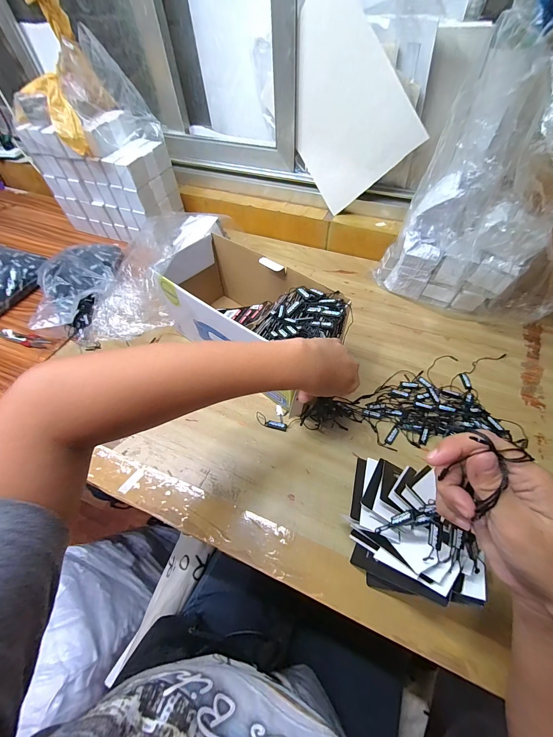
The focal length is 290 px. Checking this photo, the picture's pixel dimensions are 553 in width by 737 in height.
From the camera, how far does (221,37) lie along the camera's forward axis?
55.1cm

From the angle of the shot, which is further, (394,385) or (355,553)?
(394,385)

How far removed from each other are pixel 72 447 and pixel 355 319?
0.469 m

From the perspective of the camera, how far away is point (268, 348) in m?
0.237

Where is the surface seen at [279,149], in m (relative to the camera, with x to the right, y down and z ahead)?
(0.007, -0.464, 0.624)

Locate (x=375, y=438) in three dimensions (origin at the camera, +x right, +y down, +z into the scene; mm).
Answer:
(139, 98, 411)

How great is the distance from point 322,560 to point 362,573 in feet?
0.144

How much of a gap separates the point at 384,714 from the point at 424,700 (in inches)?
4.64

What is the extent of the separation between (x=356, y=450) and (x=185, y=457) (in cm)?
23.5

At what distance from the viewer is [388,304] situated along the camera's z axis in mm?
568

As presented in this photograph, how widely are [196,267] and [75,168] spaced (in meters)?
0.401

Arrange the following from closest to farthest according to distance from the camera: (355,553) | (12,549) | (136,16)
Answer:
1. (12,549)
2. (355,553)
3. (136,16)

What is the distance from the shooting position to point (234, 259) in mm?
494

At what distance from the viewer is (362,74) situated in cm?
46.8

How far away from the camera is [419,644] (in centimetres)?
29.1

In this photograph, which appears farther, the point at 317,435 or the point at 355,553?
the point at 317,435

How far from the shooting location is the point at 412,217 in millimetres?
480

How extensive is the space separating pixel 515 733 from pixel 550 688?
0.081 meters

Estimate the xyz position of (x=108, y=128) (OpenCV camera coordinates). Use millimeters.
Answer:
(-323, -460, 564)

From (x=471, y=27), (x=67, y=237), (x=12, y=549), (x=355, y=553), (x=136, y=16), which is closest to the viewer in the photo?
(x=12, y=549)

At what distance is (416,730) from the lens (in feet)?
1.465

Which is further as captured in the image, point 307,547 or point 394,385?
point 394,385

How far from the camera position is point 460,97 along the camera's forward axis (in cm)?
35.6
